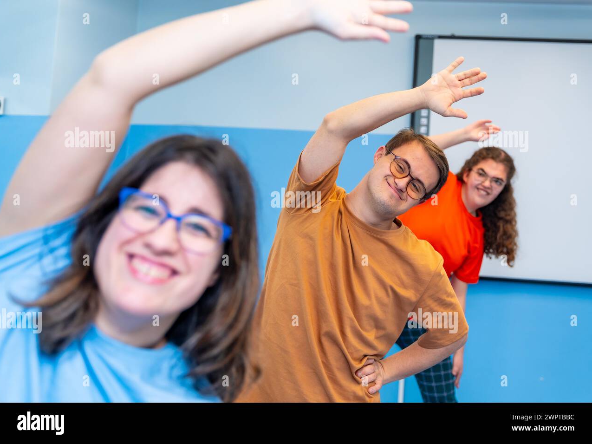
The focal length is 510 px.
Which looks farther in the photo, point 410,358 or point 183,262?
point 410,358

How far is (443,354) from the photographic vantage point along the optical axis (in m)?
1.54

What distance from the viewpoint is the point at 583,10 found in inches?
101

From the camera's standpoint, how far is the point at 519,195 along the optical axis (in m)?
2.49

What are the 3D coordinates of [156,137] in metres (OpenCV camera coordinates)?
(-0.24, -0.14, 0.88)

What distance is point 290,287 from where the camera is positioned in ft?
4.45

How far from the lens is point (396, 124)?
8.57 feet

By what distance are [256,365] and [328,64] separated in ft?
6.70

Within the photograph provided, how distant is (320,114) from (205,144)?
1901mm

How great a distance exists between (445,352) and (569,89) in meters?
1.68

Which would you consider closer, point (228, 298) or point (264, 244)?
point (228, 298)

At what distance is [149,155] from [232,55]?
0.21m

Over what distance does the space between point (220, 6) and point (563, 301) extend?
233 centimetres

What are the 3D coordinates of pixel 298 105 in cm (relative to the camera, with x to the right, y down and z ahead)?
(1, -61, 270)

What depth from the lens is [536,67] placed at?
252cm

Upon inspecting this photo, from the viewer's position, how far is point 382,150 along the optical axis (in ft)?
4.80

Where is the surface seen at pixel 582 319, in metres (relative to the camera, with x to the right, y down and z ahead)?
(1.40, 0.48, 2.51)

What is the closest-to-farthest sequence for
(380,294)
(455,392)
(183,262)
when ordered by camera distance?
(183,262), (380,294), (455,392)

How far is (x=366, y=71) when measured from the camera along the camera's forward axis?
8.72 ft

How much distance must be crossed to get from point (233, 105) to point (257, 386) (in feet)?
5.74

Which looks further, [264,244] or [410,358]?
[264,244]

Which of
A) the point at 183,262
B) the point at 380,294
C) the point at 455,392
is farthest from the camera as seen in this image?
the point at 455,392

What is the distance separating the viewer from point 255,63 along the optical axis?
2.73m
